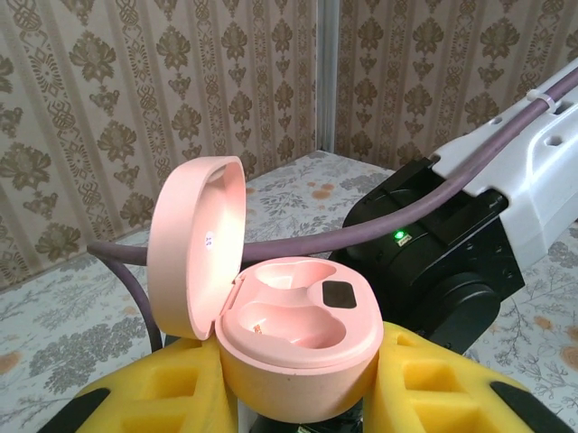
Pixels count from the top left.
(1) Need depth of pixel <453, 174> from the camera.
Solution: approx. 16.3 cm
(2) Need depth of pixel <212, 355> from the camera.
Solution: approx. 7.3 cm
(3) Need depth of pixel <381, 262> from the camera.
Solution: approx. 17.0 cm
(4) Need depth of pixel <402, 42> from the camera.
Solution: approx. 78.7 cm
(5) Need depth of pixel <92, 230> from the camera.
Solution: approx. 62.5 cm
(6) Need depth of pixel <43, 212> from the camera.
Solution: approx. 55.7 cm
